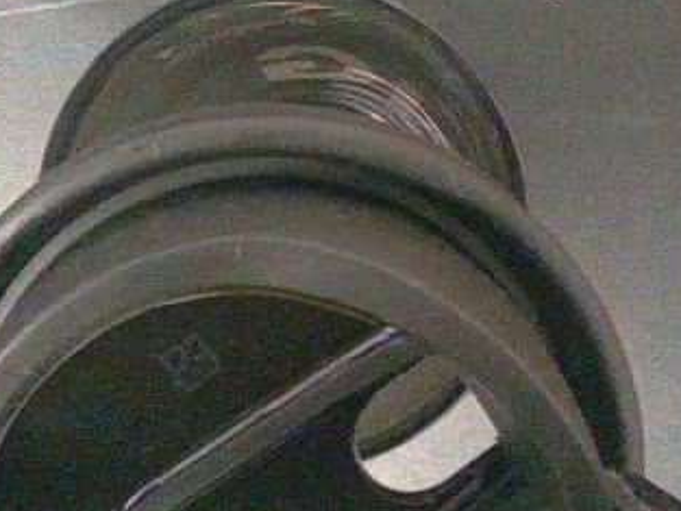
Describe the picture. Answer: A grainy close-up shows a dark round part with thick grey rims and an oval hole, overlapping a shiny, dark round object on a plain grey surface.
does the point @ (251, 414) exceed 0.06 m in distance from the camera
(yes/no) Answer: yes
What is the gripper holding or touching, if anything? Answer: Possibly the shiny round object; contact is unclear.
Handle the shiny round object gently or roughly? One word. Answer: Gently
